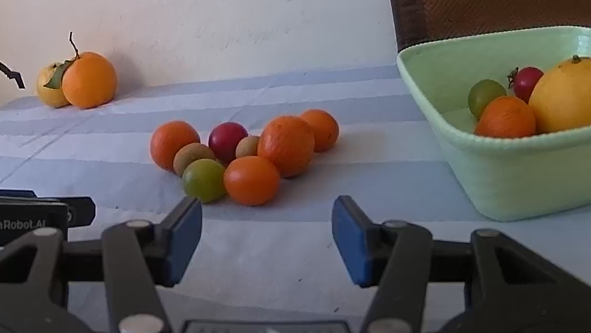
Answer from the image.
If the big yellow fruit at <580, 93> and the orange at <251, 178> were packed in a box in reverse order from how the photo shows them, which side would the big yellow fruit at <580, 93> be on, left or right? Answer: left
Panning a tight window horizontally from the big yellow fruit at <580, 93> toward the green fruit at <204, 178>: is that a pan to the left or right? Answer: left
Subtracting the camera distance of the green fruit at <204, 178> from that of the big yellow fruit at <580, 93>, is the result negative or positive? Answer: negative
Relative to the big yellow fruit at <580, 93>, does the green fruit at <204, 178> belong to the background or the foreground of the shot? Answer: the background
